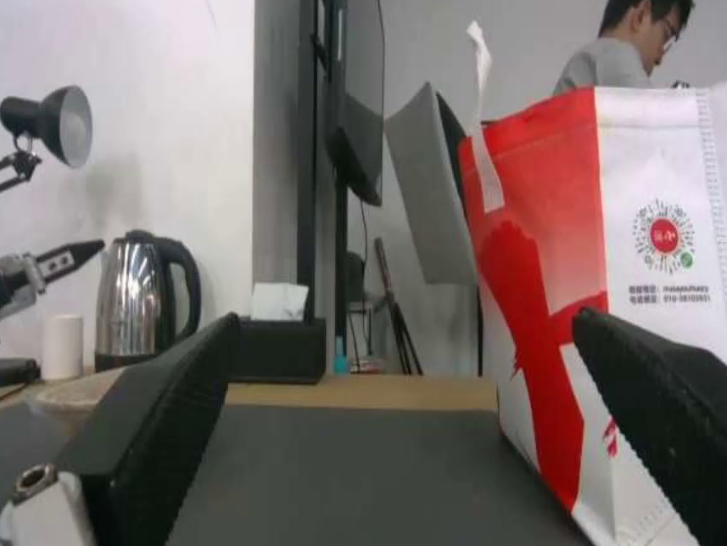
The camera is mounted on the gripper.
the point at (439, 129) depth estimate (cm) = 174
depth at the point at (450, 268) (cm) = 206
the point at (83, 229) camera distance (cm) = 103
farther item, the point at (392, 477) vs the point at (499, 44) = point at (499, 44)
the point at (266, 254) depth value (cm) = 105
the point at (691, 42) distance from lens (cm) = 295
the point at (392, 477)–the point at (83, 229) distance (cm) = 94
